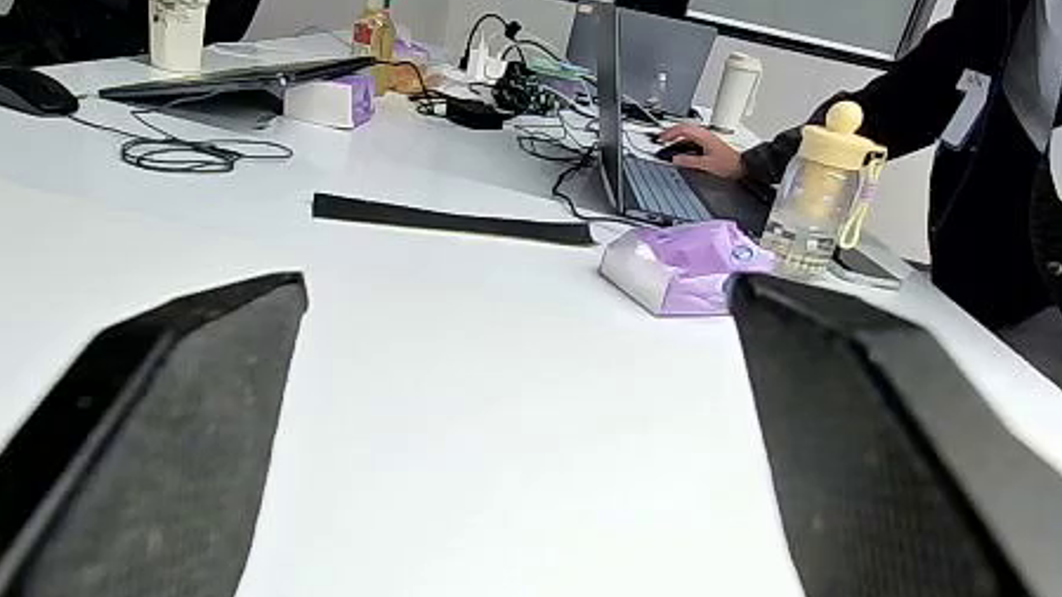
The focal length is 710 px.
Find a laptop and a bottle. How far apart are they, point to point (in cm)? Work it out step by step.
Laptop: at (650, 189), depth ≈ 92.5 cm
Bottle: at (829, 182), depth ≈ 73.7 cm
Offset across the image ≈ 15.7 cm
Depth offset = 92.5 - 73.7 = 18.8 cm
Distance = sqrt(offset across the image^2 + depth offset^2) = sqrt(15.7^2 + 18.8^2) = 24.5 cm
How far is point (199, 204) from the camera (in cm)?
60.0
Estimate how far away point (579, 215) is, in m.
0.796
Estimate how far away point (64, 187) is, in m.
0.573
